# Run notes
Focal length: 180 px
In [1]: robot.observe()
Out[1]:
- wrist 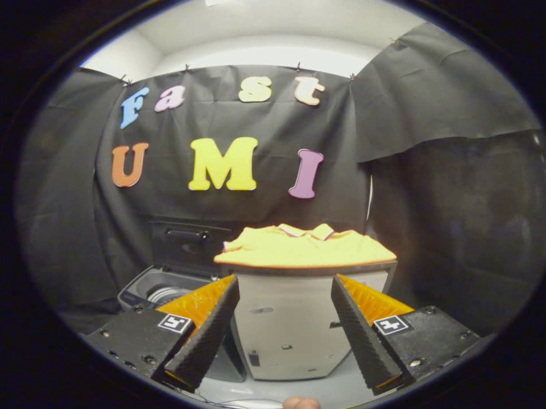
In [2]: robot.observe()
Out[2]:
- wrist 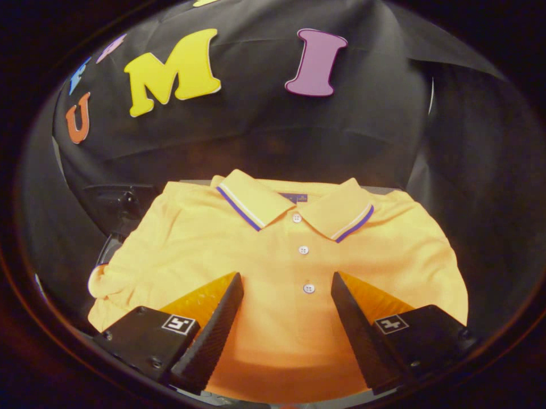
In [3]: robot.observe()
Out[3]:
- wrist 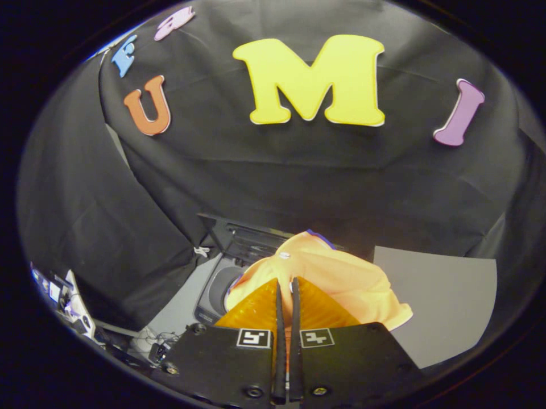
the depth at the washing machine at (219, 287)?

0.528 m

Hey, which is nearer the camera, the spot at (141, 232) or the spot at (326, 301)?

the spot at (326, 301)

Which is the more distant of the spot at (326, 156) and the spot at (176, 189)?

the spot at (176, 189)

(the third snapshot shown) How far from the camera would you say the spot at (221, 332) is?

0.062 m

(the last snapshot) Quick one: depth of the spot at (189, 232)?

1.211 m

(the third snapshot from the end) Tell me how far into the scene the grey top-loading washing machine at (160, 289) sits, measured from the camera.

0.555 m

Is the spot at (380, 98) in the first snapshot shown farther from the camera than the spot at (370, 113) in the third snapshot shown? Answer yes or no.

yes

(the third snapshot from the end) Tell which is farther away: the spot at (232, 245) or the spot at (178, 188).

the spot at (178, 188)

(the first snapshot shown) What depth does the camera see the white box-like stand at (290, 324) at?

0.352 m

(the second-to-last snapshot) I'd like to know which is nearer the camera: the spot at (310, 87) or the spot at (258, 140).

the spot at (310, 87)

